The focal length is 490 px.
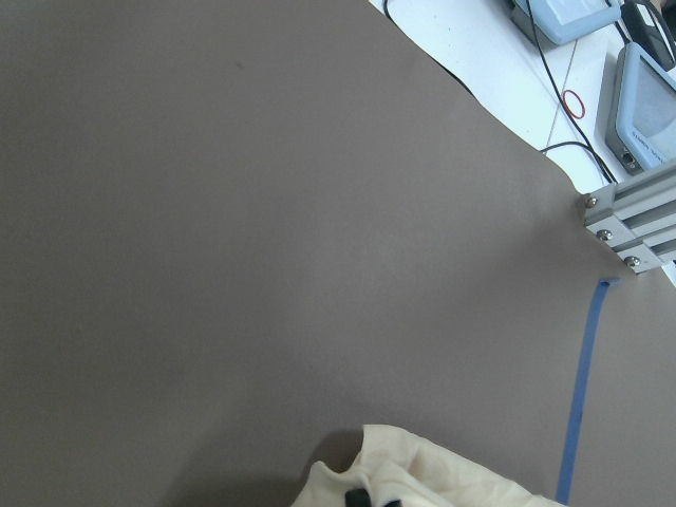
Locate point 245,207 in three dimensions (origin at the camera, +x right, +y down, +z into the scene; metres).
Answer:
(-0.045, -0.023, 0.236)

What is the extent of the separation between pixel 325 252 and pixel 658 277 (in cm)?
30.3

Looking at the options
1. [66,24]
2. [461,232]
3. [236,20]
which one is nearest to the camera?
[66,24]

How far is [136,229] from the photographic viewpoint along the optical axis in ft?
0.68

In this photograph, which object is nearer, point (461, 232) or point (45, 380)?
point (45, 380)

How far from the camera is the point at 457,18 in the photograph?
565 mm

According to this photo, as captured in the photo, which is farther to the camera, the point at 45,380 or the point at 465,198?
the point at 465,198

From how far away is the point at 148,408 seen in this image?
18.8 centimetres

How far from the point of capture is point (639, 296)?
1.231 feet

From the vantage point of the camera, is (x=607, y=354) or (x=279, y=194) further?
(x=607, y=354)

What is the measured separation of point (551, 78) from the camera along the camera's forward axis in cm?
61.6

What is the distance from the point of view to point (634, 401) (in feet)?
1.09

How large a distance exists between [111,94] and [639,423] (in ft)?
1.22

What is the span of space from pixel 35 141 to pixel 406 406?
7.99 inches

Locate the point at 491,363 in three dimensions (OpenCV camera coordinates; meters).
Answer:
(0.087, 0.061, 0.280)

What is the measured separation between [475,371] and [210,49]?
0.22 m

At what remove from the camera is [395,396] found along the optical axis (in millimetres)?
243

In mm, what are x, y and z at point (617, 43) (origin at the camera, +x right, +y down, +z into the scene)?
(433, -330, 759)

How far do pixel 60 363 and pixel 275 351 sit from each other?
0.275 feet

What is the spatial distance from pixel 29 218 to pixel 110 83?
0.07 meters

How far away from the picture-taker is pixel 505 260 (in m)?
0.31

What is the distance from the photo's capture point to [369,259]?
262mm

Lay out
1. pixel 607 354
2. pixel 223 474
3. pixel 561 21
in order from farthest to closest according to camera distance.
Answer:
1. pixel 561 21
2. pixel 607 354
3. pixel 223 474
